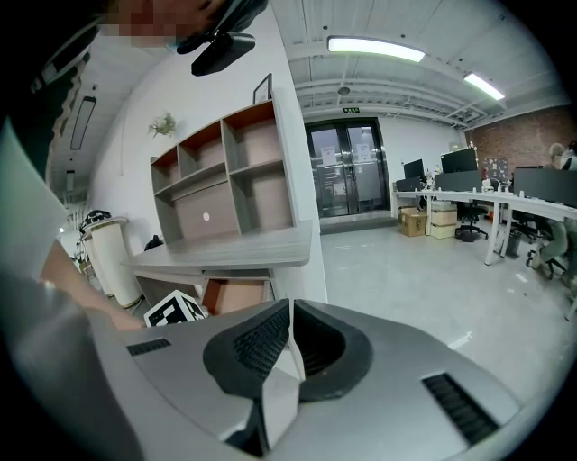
1. What is the distance between the camera and the drawer @ (236, 296) (centimetres)? Return JSON.
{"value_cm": 34.2}
2. What is the distance between the camera and the spot at pixel (235, 282) (centimetres)? Return JSON.
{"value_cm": 35.9}
3. What is the distance between the camera and the spot at pixel (406, 188) (centimetres)? Return JSON.
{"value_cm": 226.9}
4. What is the distance between the camera and the spot at pixel (222, 215) (centimetres)? Return JSON.
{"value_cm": 74.5}
